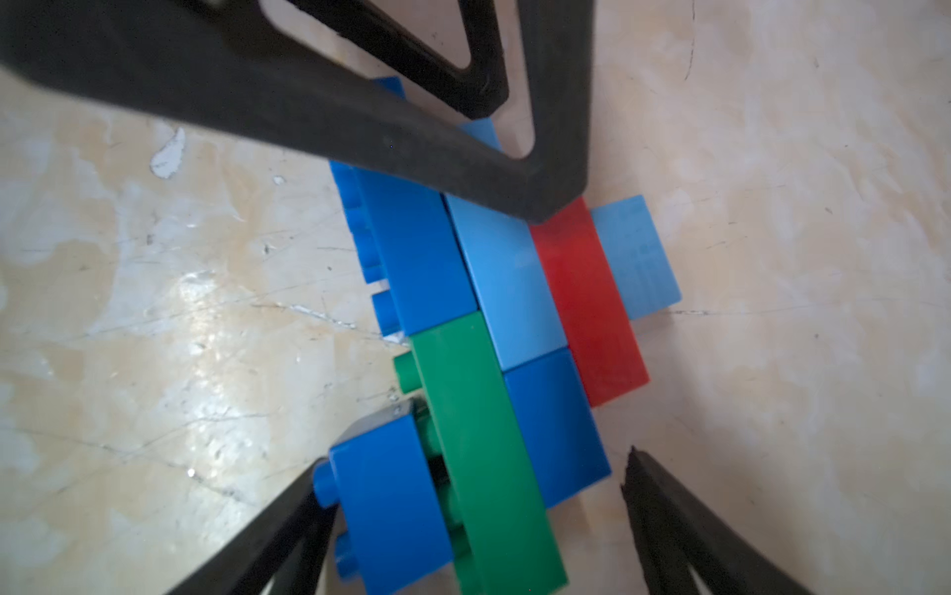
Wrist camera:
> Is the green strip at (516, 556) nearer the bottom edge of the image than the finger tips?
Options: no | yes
yes
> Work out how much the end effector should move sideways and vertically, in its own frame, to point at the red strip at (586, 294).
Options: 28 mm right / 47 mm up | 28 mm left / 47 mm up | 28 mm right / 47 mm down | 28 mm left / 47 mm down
28 mm right / 47 mm up
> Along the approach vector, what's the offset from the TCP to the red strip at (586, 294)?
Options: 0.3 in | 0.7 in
0.7 in
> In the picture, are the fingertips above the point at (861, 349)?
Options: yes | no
no
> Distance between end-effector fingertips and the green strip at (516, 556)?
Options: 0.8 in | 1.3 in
0.8 in
